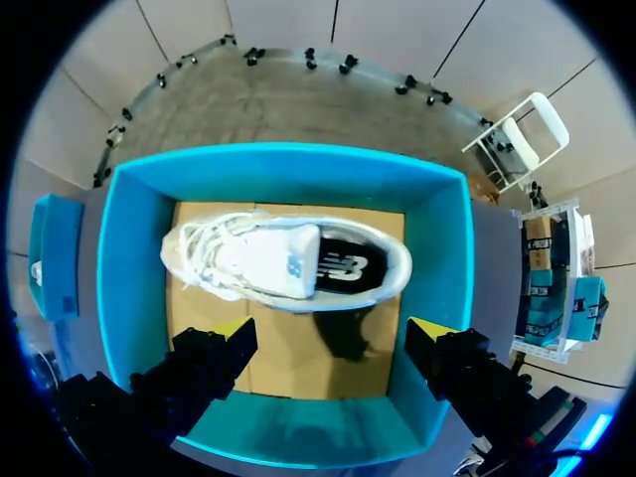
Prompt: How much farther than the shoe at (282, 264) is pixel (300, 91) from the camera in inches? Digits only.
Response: 39.0

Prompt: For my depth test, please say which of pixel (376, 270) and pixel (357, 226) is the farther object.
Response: pixel (376, 270)

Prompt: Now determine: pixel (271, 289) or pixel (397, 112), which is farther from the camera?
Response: pixel (397, 112)

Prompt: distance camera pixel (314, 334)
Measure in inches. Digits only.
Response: 10.3

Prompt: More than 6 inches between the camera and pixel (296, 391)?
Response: yes

